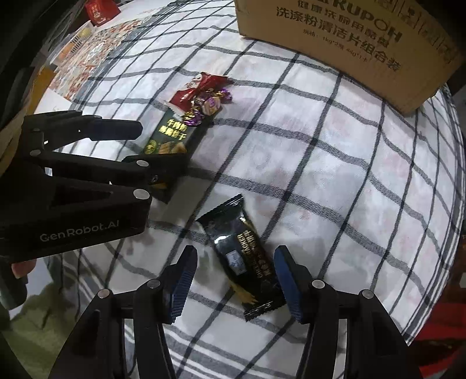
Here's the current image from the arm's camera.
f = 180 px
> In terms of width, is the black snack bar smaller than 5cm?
yes
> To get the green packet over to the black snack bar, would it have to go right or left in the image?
right
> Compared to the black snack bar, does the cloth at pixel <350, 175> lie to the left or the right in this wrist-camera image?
right
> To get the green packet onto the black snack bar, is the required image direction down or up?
down
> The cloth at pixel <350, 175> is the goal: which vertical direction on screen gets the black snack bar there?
up
